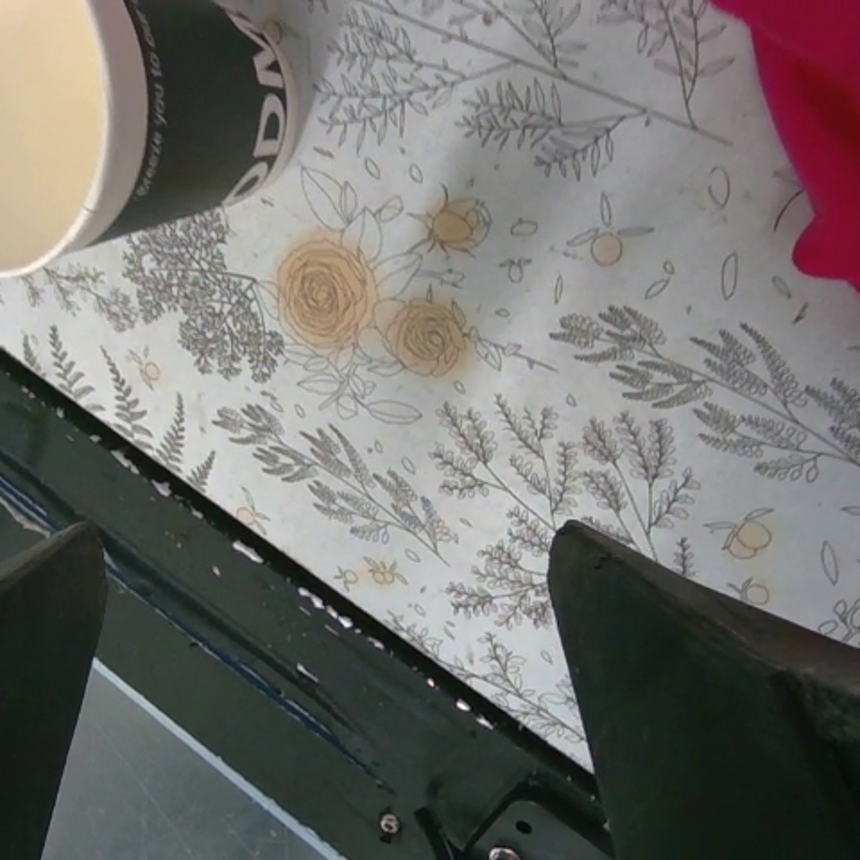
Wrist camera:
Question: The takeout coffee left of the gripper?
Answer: yep

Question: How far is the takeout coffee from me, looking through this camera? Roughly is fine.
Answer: around 0.18 m

